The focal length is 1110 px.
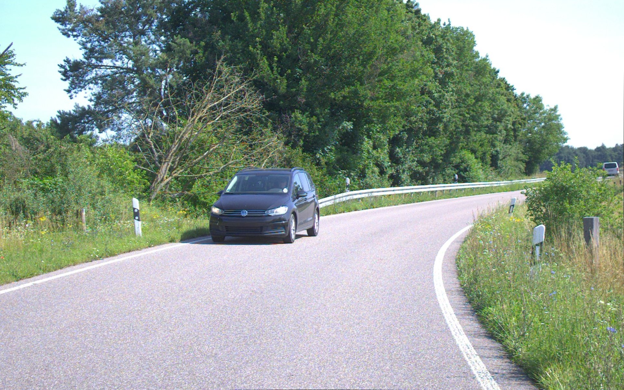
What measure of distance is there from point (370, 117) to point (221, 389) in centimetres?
4755

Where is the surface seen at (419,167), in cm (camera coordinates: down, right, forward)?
(-132, 622, 6340)

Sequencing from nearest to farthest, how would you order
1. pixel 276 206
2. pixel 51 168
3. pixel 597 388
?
pixel 597 388, pixel 276 206, pixel 51 168

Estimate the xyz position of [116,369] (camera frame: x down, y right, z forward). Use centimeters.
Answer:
(134, -147, 844)

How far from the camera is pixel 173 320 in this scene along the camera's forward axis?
11.3 meters

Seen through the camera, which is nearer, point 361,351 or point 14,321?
point 361,351

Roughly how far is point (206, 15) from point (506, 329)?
1668 inches

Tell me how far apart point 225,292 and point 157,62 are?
34.6 metres

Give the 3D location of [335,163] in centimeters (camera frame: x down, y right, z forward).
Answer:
(-120, 113, 4844)

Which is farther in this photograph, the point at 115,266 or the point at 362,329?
the point at 115,266

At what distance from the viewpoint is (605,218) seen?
20.4m

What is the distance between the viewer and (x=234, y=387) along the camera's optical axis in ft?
25.6

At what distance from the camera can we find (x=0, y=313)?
11.8 m

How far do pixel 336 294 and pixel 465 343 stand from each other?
13.0 ft

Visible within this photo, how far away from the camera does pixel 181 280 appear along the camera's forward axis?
15381mm

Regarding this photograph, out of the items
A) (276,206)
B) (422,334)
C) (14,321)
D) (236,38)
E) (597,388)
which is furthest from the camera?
(236,38)

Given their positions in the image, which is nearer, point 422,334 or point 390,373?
point 390,373

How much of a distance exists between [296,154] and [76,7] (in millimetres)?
12749

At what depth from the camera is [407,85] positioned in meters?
49.9

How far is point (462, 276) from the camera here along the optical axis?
54.8ft

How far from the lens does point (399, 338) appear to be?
10218 mm

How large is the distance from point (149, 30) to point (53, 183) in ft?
59.7

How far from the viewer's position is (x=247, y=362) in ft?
29.1
